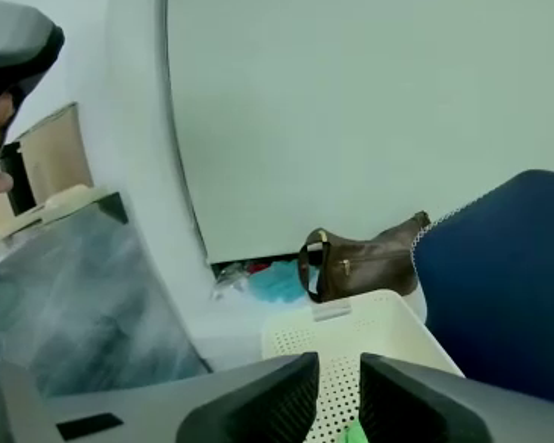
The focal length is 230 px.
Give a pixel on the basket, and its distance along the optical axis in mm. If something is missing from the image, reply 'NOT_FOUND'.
(333, 333), 386 millimetres

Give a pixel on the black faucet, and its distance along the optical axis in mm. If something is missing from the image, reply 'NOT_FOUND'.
NOT_FOUND

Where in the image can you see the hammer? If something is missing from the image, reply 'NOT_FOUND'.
NOT_FOUND

